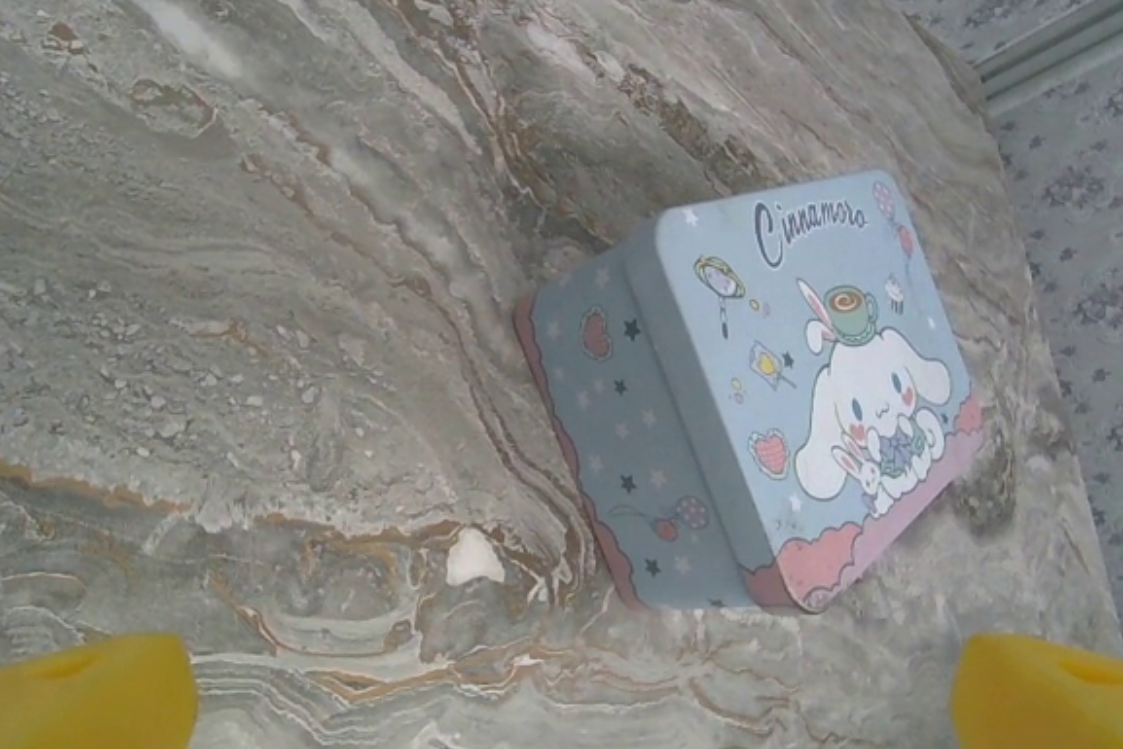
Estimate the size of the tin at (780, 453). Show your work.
True size ≈ 12.6 cm
Edges: (688, 206), (834, 596)
Size in pixels = √((834 − 688)² + (596 − 206)²) = 416 px
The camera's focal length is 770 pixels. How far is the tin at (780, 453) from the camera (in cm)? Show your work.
Depth = focal length × true size / size in pixels = 770 × 12.6 / 416 = 23.3 cm
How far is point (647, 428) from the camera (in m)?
0.240
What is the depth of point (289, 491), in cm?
21.2
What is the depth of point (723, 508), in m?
0.226
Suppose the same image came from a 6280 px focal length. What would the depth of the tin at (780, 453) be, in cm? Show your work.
Depth = focal length × true size / size in pixels = 6280 × 12.6 / 416 = 190.2 cm
